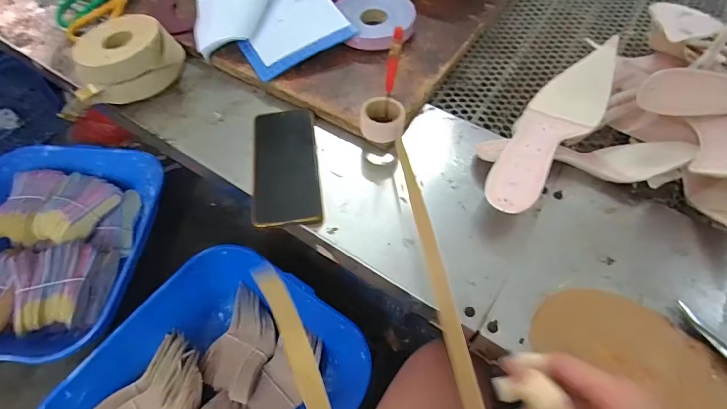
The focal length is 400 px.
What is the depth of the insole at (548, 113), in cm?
42.6
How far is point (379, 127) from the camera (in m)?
0.444
